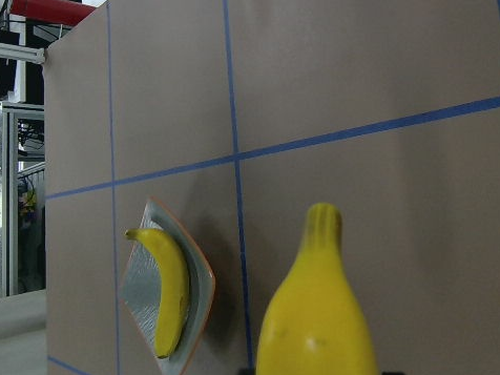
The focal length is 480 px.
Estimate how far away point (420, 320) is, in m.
0.48
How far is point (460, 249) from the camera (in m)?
0.46
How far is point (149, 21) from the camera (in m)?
0.91
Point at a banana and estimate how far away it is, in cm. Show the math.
Pixel: (161, 245)
Edges: (150, 228), (178, 339)
Size in the image = √((178 - 150)² + (339 - 228)²) = 114 px
Physical size ≈ 16.2 cm
Depth = focal length · physical size / size in the image = 480 · 16.2 / 114 = 68.2 cm
